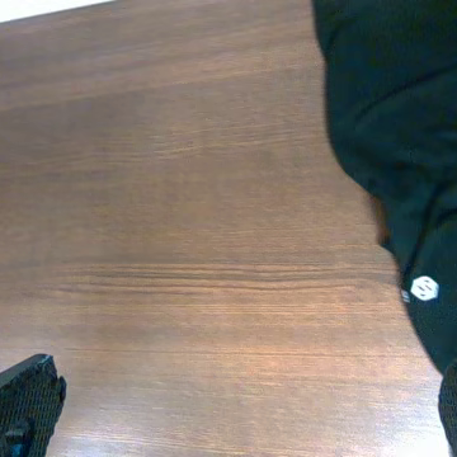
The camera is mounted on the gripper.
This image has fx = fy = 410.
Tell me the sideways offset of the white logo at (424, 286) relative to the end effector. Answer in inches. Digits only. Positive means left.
-7.0

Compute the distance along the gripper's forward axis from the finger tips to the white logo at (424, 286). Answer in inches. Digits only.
11.4

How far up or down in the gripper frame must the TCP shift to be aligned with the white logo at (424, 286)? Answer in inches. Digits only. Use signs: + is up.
-6.3

